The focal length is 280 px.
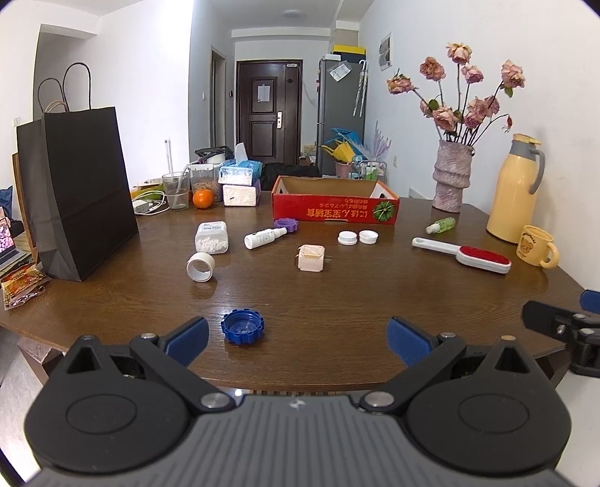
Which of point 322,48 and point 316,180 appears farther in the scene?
point 322,48

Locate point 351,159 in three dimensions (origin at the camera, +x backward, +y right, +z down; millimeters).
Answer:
(-2651, 520, -896)

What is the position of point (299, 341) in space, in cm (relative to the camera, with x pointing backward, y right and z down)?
(-33.3, 0.1, 11.2)

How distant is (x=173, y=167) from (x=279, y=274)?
2827 mm

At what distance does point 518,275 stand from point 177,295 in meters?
0.669

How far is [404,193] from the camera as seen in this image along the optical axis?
74.52 inches

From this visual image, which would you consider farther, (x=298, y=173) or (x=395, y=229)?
(x=298, y=173)

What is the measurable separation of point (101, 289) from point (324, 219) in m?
0.525

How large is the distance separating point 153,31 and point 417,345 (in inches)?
138.20

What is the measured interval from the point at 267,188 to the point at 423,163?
1139 mm

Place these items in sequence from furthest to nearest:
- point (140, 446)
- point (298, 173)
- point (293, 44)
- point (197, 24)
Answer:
point (293, 44), point (197, 24), point (298, 173), point (140, 446)

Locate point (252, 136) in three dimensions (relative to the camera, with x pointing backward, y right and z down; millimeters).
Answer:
(-4624, -820, -2005)

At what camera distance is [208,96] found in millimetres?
3104

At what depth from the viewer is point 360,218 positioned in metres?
0.693

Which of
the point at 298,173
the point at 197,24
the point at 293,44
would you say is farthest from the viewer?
the point at 293,44

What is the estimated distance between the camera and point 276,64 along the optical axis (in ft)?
13.263

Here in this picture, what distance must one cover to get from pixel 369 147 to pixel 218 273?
2.775m

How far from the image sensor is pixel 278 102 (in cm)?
436.3

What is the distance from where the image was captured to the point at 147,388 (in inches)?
2.25

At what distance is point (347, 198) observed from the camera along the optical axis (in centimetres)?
66.6

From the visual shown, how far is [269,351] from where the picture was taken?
31.4 cm

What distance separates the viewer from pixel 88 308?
35.0cm
